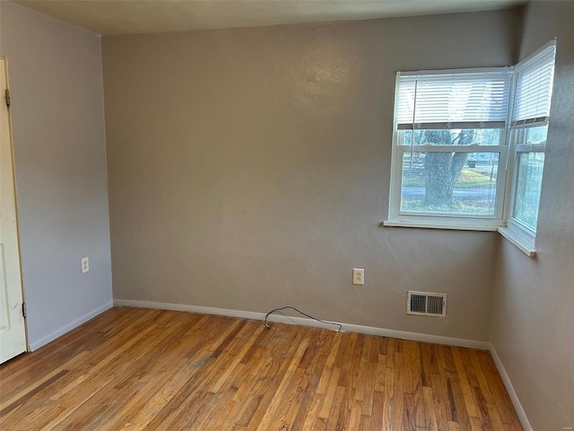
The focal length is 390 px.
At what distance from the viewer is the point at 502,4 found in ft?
7.72

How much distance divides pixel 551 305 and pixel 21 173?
10.1 feet

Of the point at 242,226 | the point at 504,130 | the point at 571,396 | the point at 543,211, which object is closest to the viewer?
the point at 571,396

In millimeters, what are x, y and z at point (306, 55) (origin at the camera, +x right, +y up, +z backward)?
(138, 1149, -2799)

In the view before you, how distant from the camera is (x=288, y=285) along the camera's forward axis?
3.11 meters

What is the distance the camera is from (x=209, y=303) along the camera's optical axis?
3307mm

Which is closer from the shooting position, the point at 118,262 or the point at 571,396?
the point at 571,396

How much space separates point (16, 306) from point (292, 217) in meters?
1.96

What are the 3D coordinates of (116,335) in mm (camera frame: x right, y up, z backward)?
(-1284, -900, -2932)

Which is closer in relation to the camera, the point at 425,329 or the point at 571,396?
the point at 571,396

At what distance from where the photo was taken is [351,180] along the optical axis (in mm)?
2842

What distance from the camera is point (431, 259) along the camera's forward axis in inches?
109

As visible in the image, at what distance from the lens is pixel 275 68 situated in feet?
9.41

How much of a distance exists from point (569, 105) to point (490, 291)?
1.46 m

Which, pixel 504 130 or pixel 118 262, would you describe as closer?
pixel 504 130

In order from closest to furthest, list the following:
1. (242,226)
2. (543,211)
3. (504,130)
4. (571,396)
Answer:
(571,396) < (543,211) < (504,130) < (242,226)

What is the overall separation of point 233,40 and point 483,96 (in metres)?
1.80

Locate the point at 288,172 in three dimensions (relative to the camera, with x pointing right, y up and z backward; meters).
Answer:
(0.01, 0.32, -2.95)

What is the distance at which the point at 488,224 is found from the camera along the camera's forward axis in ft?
8.75

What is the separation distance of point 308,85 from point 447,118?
3.27ft

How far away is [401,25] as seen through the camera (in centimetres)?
260

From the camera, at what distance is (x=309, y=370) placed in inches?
98.2

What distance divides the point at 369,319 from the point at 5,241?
2.53 metres
